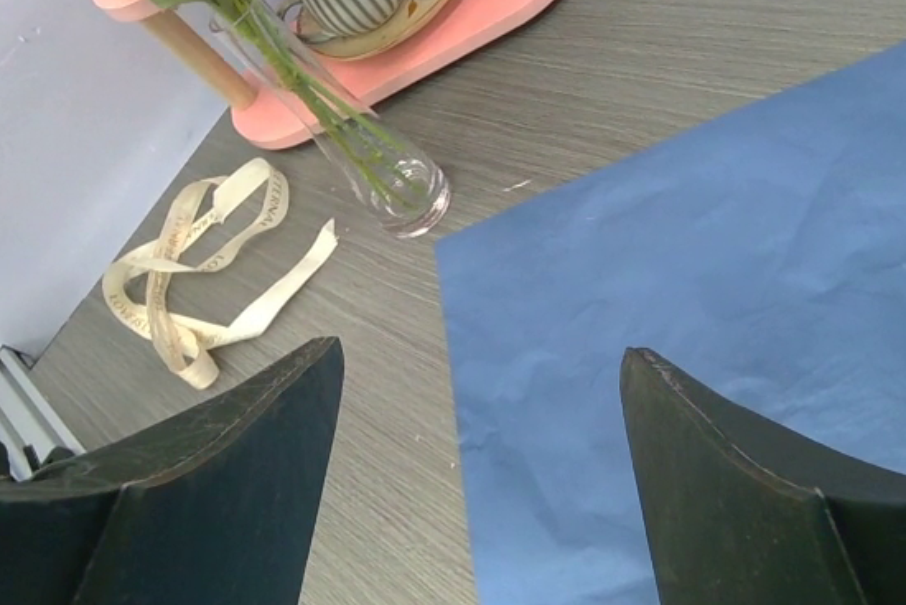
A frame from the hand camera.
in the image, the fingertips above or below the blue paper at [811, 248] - below
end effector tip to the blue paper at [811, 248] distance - 30 cm
